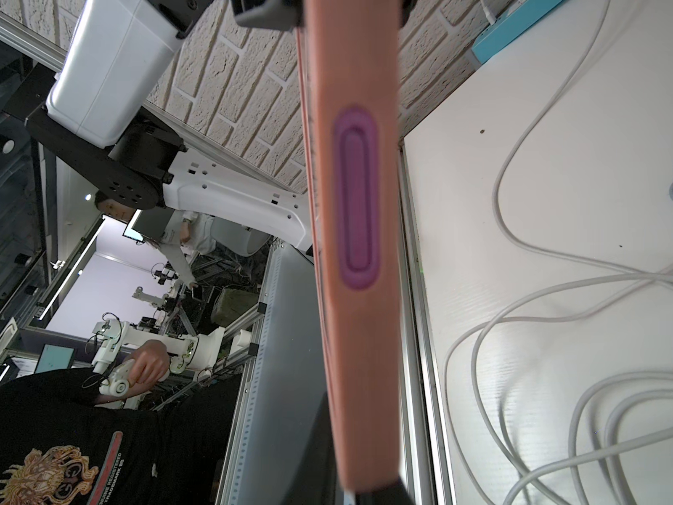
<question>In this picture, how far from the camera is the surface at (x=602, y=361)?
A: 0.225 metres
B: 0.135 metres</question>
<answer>A: 0.225 metres</answer>
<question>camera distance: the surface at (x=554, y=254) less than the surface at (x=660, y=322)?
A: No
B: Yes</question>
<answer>A: No</answer>
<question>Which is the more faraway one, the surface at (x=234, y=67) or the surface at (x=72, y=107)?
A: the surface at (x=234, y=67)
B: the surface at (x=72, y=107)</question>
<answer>A: the surface at (x=234, y=67)</answer>
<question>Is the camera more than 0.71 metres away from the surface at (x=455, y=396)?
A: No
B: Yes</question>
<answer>A: No</answer>
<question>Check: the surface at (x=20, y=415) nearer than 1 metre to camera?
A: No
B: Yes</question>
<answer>B: Yes</answer>
